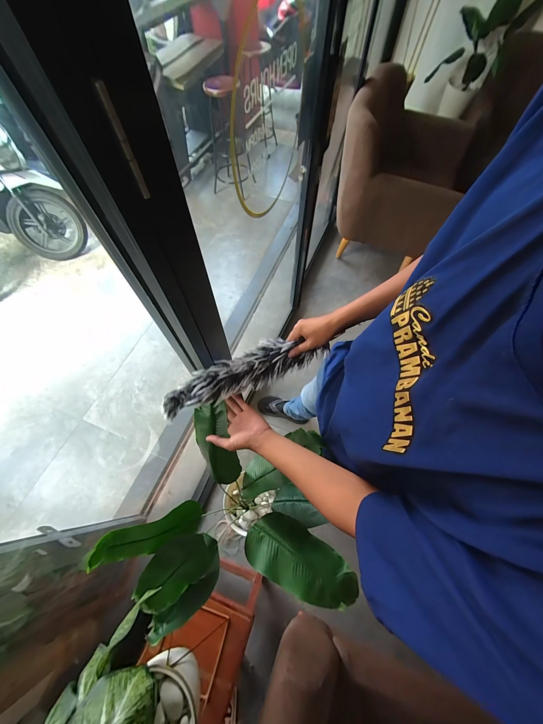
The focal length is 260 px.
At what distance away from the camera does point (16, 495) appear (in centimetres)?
132.7

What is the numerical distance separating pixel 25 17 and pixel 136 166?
0.164 metres

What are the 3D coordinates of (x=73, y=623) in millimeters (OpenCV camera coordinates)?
(-675, 892, 887)

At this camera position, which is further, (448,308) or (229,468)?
(229,468)

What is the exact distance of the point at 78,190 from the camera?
1.020ft

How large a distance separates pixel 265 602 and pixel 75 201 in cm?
153.9

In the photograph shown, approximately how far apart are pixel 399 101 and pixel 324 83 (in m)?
1.185

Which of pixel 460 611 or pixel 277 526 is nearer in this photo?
pixel 460 611

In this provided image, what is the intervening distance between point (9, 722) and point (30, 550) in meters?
0.750

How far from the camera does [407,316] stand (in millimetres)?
300

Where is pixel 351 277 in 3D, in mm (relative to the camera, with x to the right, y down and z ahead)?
(562, -594, 1840)

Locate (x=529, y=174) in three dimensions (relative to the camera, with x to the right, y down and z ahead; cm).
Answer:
(19.1, -13.9, 19.2)

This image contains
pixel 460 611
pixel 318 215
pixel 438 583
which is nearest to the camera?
pixel 460 611

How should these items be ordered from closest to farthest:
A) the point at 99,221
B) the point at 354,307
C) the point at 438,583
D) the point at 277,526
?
the point at 438,583 → the point at 99,221 → the point at 354,307 → the point at 277,526

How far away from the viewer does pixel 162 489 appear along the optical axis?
4.270 ft

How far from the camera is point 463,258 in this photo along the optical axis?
9.18 inches

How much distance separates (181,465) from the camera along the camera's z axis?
1.322 m

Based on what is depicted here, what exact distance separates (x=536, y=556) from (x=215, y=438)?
0.524 m

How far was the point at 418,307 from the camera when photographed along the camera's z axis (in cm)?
28.3

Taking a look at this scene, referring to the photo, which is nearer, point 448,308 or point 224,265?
point 448,308

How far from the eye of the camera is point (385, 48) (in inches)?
71.56

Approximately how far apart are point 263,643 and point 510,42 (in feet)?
11.508

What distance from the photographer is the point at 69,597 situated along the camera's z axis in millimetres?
861
